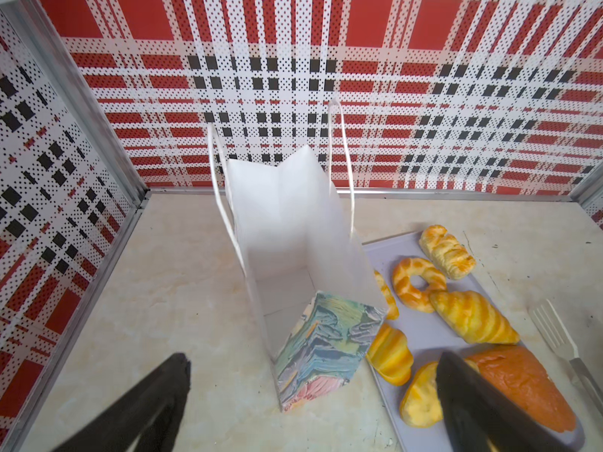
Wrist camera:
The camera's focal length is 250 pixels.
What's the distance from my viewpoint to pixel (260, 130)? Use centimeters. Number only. 57.4
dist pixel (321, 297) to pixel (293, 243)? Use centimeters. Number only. 22.2
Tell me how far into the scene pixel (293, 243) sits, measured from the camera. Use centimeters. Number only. 41.8
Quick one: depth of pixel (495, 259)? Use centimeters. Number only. 53.3
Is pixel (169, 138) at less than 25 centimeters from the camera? No.
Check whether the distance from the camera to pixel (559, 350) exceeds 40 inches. No.
